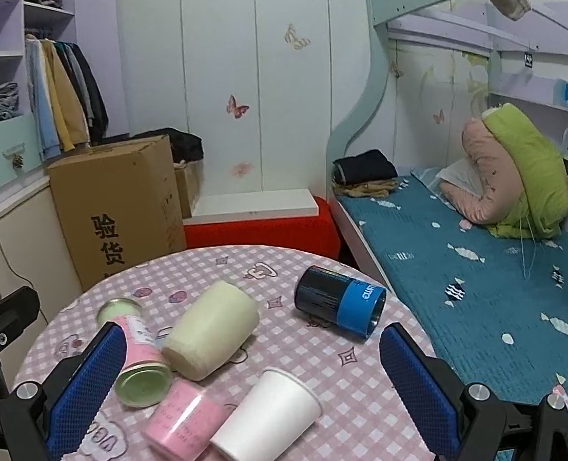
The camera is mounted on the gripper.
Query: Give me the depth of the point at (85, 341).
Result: Approximately 37.0 cm.
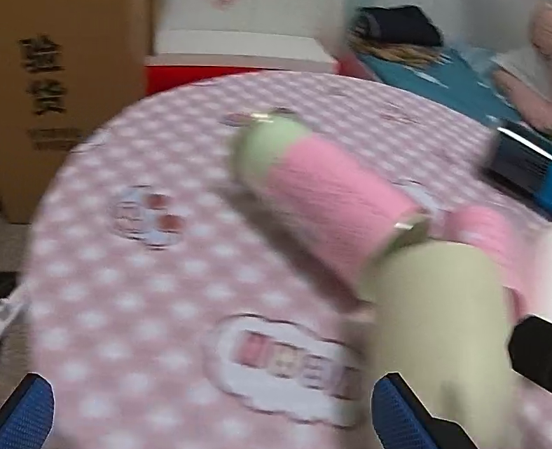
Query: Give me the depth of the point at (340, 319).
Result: Approximately 25.4 cm.
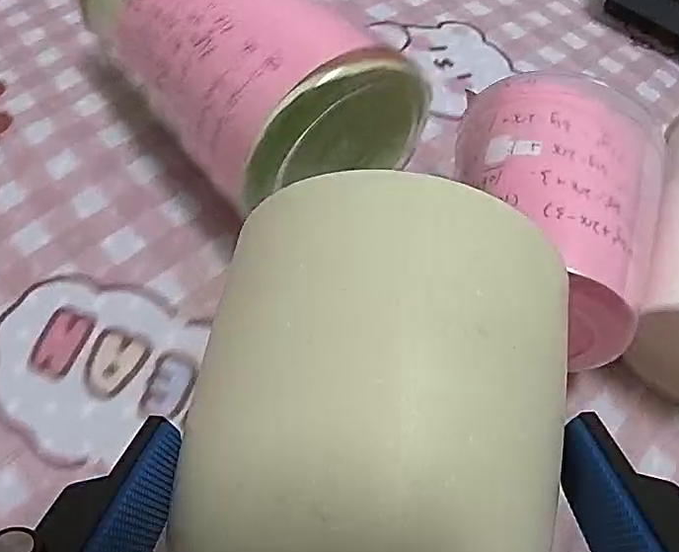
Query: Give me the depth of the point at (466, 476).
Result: Approximately 8.6 cm.
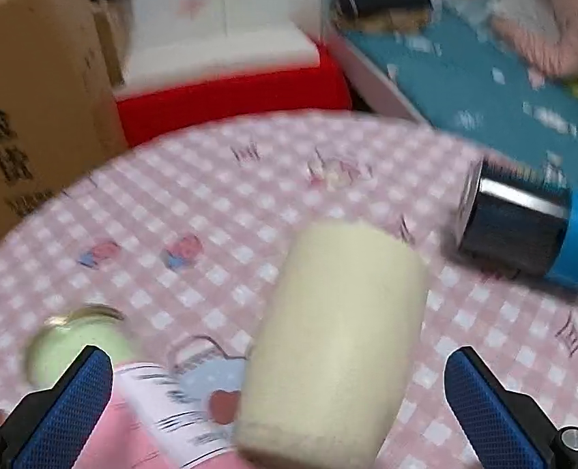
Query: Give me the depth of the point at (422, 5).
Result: Approximately 125.3 cm.
